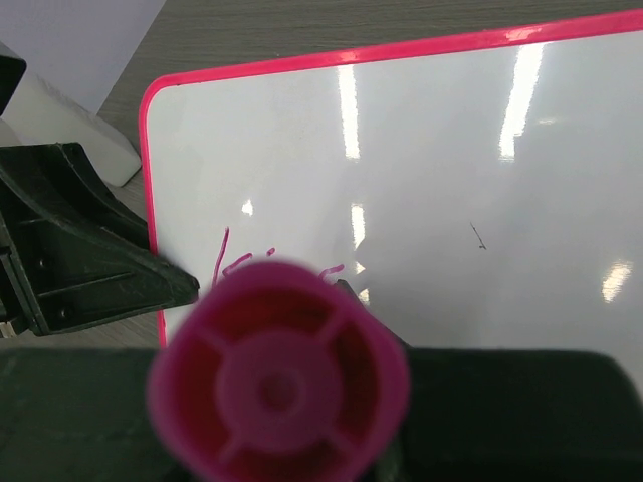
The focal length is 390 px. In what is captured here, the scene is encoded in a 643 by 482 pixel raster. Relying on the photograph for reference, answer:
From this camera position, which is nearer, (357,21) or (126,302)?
(126,302)

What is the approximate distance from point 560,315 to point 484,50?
0.094 m

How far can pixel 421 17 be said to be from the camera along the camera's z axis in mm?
386

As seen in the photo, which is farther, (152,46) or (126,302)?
(152,46)

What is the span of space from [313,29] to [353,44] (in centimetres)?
6.3

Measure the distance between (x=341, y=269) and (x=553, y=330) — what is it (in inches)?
3.34

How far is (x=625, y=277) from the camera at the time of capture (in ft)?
0.404

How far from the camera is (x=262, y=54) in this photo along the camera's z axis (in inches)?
18.35

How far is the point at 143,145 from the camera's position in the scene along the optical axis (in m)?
0.223

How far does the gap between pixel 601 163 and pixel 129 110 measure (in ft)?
1.858

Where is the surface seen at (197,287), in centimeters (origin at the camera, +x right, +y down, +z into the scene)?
(-7.1, 2.7, 22.1)

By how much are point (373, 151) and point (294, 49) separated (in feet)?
1.129

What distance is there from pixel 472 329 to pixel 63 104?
0.444m

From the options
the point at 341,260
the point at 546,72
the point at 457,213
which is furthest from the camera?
the point at 341,260

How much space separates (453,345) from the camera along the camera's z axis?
15.8cm

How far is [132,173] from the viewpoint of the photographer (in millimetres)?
476

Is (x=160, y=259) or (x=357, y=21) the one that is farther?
(x=357, y=21)

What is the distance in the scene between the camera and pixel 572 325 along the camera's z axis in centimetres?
13.4

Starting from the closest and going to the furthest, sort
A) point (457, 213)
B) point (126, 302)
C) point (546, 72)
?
1. point (546, 72)
2. point (457, 213)
3. point (126, 302)

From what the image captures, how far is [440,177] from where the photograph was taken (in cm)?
14.7

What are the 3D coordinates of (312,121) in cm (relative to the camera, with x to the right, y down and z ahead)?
(-0.4, -5.1, 16.8)

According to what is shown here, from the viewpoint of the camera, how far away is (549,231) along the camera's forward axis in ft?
0.435

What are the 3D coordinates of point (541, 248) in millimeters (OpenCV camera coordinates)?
(75, 3, 135)
